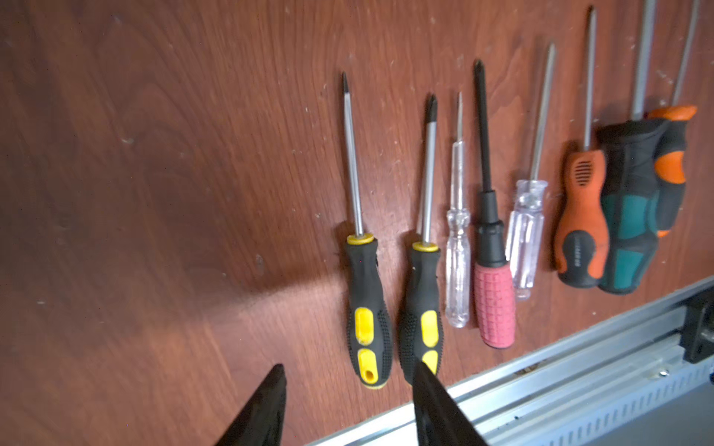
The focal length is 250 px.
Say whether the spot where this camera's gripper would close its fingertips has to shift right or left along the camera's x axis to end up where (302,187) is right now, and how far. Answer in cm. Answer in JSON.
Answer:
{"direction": "left", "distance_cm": 2.6}

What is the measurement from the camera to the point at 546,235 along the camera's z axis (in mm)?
177

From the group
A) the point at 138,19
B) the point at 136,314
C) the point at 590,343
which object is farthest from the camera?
the point at 590,343

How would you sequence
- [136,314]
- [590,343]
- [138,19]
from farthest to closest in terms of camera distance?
[590,343] > [136,314] > [138,19]

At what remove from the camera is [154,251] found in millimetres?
122

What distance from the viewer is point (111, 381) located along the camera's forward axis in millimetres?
132

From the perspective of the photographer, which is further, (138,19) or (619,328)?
(619,328)

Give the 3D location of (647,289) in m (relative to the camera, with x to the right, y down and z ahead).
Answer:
(0.258, 0.052, 0.218)

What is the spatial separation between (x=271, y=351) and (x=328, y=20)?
0.548 feet

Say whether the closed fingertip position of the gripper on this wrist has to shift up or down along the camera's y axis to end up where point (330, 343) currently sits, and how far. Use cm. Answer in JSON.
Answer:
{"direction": "down", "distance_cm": 1.9}

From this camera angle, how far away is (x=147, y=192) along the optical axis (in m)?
0.12

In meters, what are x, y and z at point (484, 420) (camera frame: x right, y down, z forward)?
(0.112, 0.155, 0.212)

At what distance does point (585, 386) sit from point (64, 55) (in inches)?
15.98

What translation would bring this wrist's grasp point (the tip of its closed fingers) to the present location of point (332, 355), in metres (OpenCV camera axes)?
(-0.013, 0.027, 0.065)

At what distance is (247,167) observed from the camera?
122 mm

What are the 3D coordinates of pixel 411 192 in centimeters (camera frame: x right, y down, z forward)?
(3.4, -1.8, 14.5)

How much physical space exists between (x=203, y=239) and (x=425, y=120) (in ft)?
0.43

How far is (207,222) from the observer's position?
0.12 m

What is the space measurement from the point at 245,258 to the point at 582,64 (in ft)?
0.73

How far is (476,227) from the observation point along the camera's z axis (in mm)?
156

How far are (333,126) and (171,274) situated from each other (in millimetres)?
108

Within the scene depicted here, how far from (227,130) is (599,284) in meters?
0.25

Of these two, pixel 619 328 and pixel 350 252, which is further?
pixel 619 328

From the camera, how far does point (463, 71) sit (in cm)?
13.4

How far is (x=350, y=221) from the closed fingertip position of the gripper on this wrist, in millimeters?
70

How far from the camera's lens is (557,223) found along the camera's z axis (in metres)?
0.18
